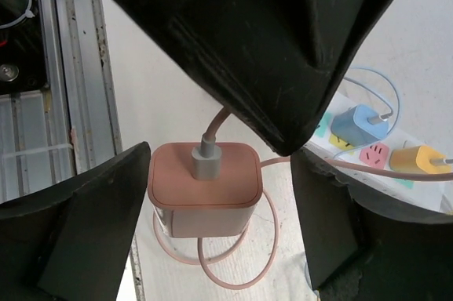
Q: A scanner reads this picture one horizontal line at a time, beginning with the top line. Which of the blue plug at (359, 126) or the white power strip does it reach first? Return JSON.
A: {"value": "the blue plug"}
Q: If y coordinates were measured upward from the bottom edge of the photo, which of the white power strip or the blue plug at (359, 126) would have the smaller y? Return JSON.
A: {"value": "the white power strip"}
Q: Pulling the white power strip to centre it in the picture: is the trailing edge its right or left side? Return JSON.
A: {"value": "right"}
